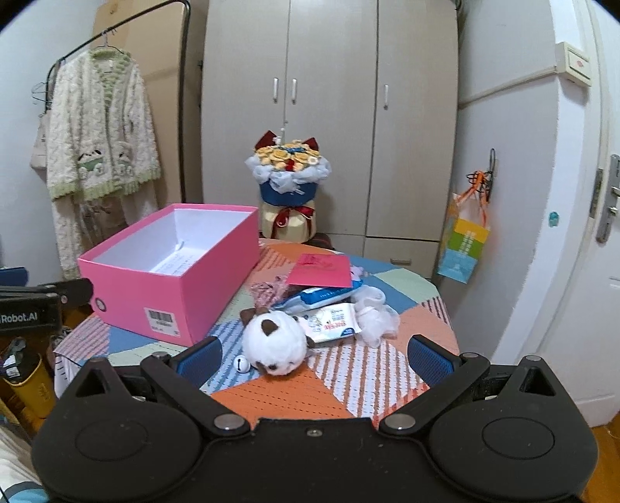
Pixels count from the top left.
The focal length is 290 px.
**Does point (170,180) sit beyond the 170 centimeters mark from the camera? (yes/no)**
no

**Any idea how far the white plush cat at (275,344) is from the small bell at (242,363) (centimetres)? Number only.**
6.1

**Hey, which is nearer the camera, the small bell at (242,363) or the cardigan at (101,139)?**
small bell

**Work out how far the red card at (324,271) is from point (146,280). Report lengths in centimetres. Number only.**
25.3

**Of the wardrobe at (329,116) and the flower bouquet at (289,185), is the latter farther from the camera? (yes/no)**
no

**How much further from the camera does the colourful paper bag at (465,243) appear to be than the white plush cat at (275,344) (centimetres)? Number only.**
45.8

**Along the viewing direction, how far away is point (313,457) (centimetres)? Number only.**
4.8

**What is the depth value of the red card at (324,271) (centimetres)? Number only.**
43.6

